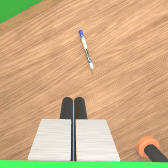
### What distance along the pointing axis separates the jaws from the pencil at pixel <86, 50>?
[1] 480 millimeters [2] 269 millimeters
[2] 269 millimeters

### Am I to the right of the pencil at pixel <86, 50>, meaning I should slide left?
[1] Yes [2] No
[2] No

